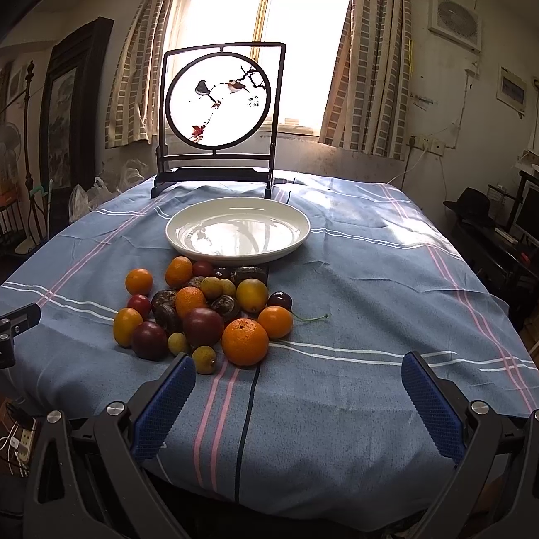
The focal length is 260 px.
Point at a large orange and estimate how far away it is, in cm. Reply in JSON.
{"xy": [191, 298], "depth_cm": 25.4}
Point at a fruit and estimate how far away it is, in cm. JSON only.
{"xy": [244, 341], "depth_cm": 22.3}
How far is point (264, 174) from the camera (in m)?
0.682
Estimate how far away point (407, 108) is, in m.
0.954
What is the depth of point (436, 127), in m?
1.094
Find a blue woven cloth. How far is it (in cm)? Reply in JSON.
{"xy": [320, 431], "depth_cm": 17.6}
